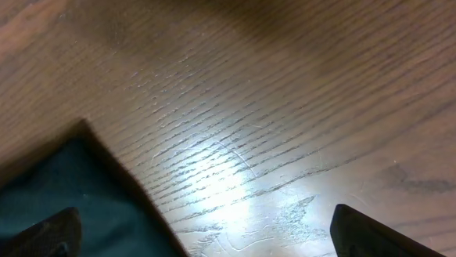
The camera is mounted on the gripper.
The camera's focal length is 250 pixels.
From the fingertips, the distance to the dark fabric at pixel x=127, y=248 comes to 14.2 cm.
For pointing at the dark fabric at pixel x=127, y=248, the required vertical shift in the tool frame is down.
